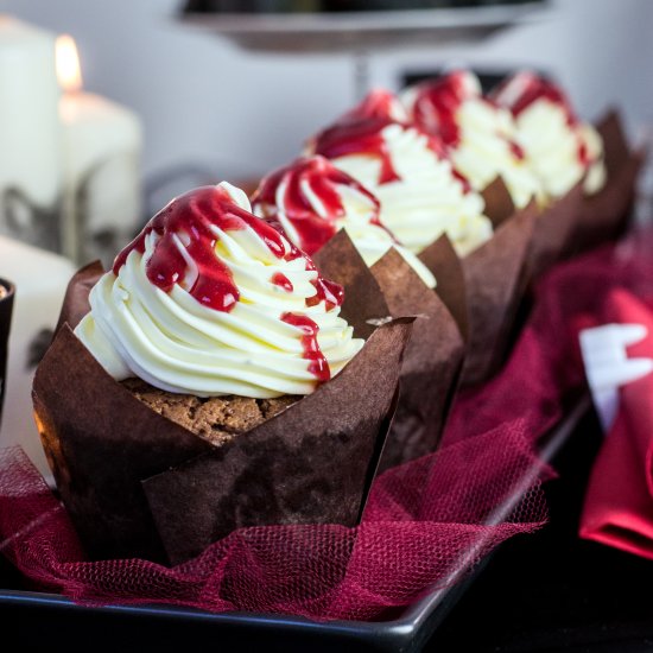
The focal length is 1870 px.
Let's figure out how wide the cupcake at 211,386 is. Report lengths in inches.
3.3 inches
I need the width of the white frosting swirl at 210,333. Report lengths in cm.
5.9 centimeters
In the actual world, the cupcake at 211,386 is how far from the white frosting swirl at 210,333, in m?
0.012 meters
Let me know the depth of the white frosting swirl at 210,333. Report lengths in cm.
41.4 centimeters
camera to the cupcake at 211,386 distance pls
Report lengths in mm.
411 millimeters
